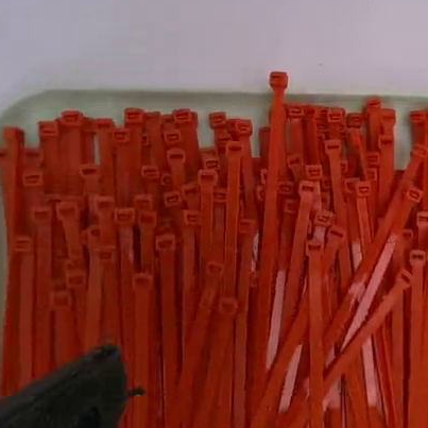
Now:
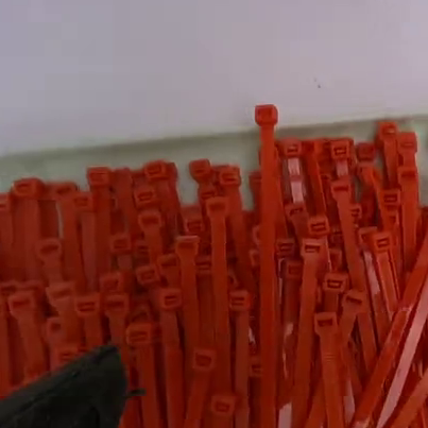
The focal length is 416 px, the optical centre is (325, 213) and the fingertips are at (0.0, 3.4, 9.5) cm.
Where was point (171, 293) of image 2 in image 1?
[192, 213]
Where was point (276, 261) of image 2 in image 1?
[277, 199]
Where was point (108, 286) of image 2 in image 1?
[141, 204]
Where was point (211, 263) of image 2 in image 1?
[226, 194]
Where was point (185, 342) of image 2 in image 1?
[199, 255]
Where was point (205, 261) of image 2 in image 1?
[220, 192]
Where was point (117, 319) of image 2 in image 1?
[147, 231]
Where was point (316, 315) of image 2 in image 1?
[308, 241]
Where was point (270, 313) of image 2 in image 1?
[270, 239]
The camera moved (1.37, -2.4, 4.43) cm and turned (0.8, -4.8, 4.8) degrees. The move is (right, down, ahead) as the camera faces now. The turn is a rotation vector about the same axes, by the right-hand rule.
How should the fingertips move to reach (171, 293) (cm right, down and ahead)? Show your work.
In image 1: (192, 213)
Lens distortion: small
Corrected for the turn = (192, 213) rotated by (-0.8, 4.8, -4.8) degrees = (230, 228)
Shift in y = 228 - 293 = -65 px
Pixels from centre = 228 - 213 = 15 px
Depth = (focal length * move down - pixels from centre * move ahead) / shift = (416 * (-2.4) - 15 * 4.43) / (-65) = (-998.4 - 66.45) / (-65) = -1064.85 / (-65) = 16.4 cm
Right of the camera = (x - centre x) * depth / focal length = (171 - 325) * 16.4 / 416 = -6.1 cm
Down from the camera = (y - centre y) * depth / focal length = (293 - 213) * 16.4 / 416 = 3.2 cm
Offset = (right, down, depth) - fingertips = (-6.1, 3.2, 16.4) - (0.0, 3.4, 9.5) = (-6.1, -0.2, 6.9) cm
Between the fingers? no
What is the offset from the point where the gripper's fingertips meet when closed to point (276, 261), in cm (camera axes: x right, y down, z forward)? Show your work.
In image 1: (277, 199)
Lens distortion: small
Corrected for the turn = (277, 199) rotated by (-0.8, 4.8, -4.8) degrees = (311, 207)
Shift in y = 207 - 261 = -54 px
Pixels from centre = 207 - 213 = -6 px
Depth = (focal length * move down - pixels from centre * move ahead) / shift = (416 * (-2.4) - (-6) * 4.43) / (-54) = (-998.4 - (-26.58)) / (-54) = -971.82 / (-54) = 18.0 cm
Right of the camera = (x - centre x) * depth / focal length = (276 - 325) * 18.0 / 416 = -2.1 cm
Down from the camera = (y - centre y) * depth / focal length = (261 - 213) * 18.0 / 416 = 2.1 cm
Offset = (right, down, depth) - fingertips = (-2.1, 2.1, 18.0) - (0.0, 3.4, 9.5) = (-2.1, -1.3, 8.5) cm
Between the fingers? no
